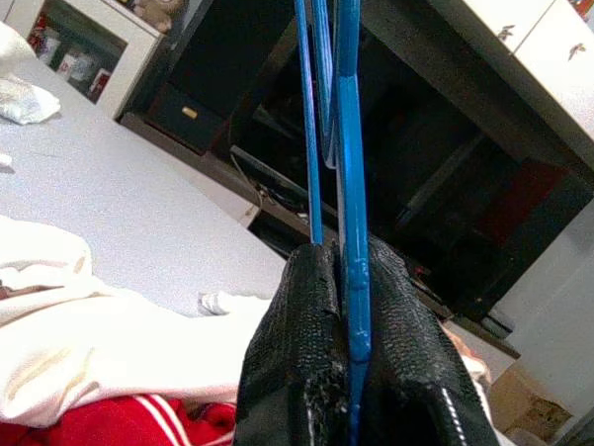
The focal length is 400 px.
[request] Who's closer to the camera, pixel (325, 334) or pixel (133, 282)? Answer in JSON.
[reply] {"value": "pixel (325, 334)"}
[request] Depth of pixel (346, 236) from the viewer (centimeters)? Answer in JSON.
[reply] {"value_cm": 6.8}
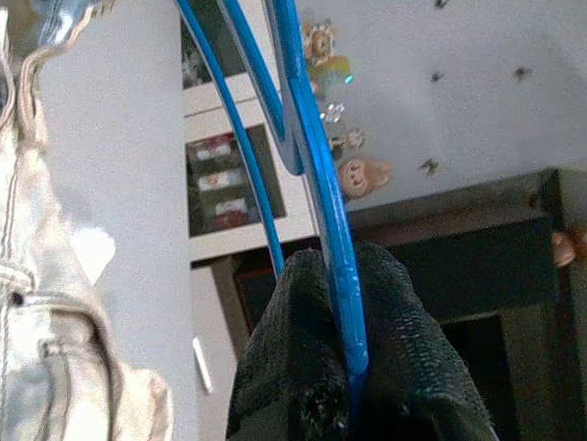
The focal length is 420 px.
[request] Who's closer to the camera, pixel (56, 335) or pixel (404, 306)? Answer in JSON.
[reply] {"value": "pixel (404, 306)"}
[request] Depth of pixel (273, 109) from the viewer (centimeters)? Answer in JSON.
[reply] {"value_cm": 8.3}
